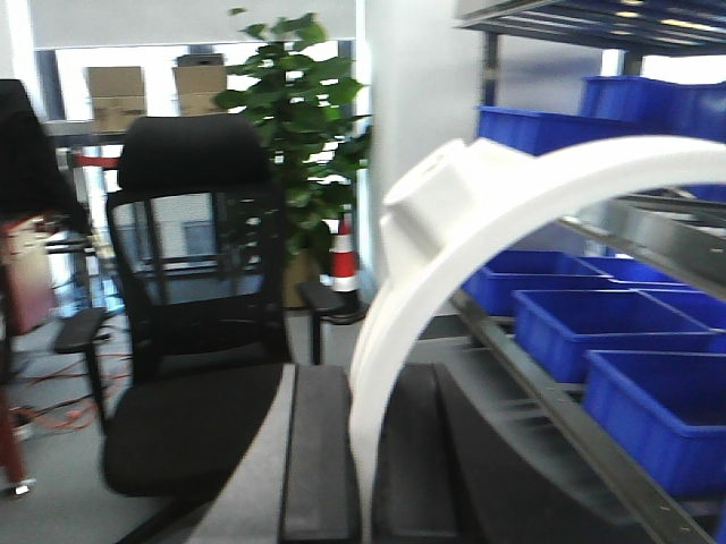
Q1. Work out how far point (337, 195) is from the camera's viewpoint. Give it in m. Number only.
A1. 2.64

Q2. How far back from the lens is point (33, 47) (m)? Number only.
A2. 2.70

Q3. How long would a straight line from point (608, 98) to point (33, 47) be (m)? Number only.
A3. 2.56

